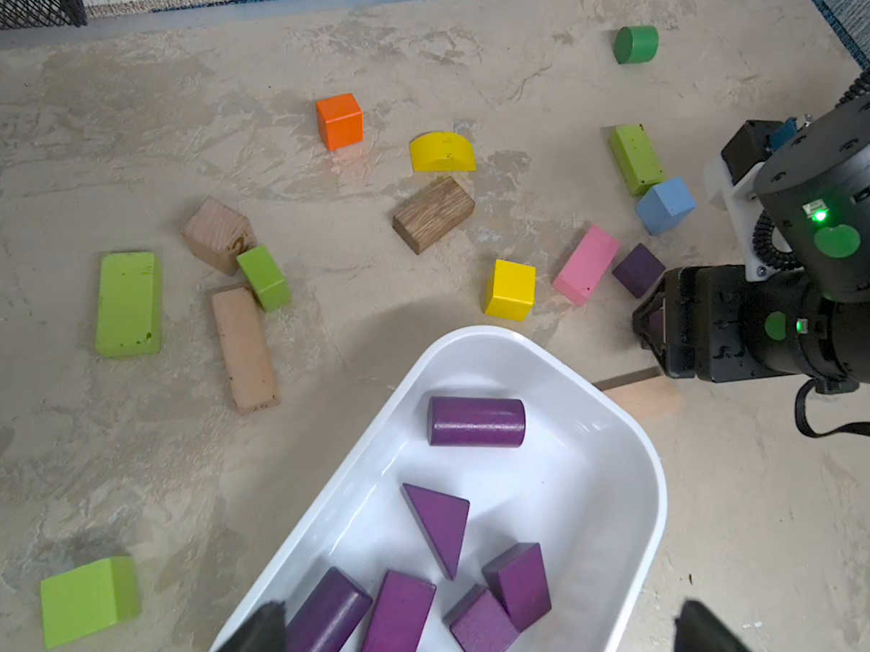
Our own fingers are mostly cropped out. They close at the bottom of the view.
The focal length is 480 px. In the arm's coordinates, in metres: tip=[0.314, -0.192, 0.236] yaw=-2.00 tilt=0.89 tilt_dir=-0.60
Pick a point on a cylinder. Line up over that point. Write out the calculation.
Cylinder: pixel (471, 422)
Spot straight below the gripper: (414, 586)
Gap right in the image ~ 0.029 m
Gap up in the image ~ 0.085 m
Image right, in the arm's axes = (cos(yaw), sin(yaw)) = (cos(-2.00), sin(-2.00)) = (-0.416, -0.909)
Image up, in the arm's axes = (-sin(yaw), cos(yaw)) = (0.909, -0.416)
Move = gap right * image right + gap up * image up = 0.029 * (-0.416, -0.909) + 0.085 * (0.909, -0.416) = (0.065, -0.062) m
New position = tip + move = (0.314, -0.192) + (0.065, -0.062) = (0.379, -0.254) m
Length of the move = sqrt(0.065**2 + (-0.062)**2) = 0.090 m
Lined up already (within 0.02 m)? 0.090 >= 0.02, so no
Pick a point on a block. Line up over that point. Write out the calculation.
Block: pixel (91, 599)
Spot straight below the gripper: (414, 586)
Gap right in the image ~ -0.152 m
Gap up in the image ~ -0.005 m
Image right, in the arm's axes = (cos(yaw), sin(yaw)) = (cos(-2.00), sin(-2.00)) = (-0.416, -0.909)
Image up, in the arm's axes = (-sin(yaw), cos(yaw)) = (0.909, -0.416)
Move = gap right * image right + gap up * image up = -0.152 * (-0.416, -0.909) + (-0.005) * (0.909, -0.416) = (0.059, 0.140) m
New position = tip + move = (0.314, -0.192) + (0.059, 0.140) = (0.373, -0.052) m
Length of the move = sqrt(0.059**2 + 0.140**2) = 0.152 m
Lined up already (within 0.02 m)? 0.152 >= 0.02, so no
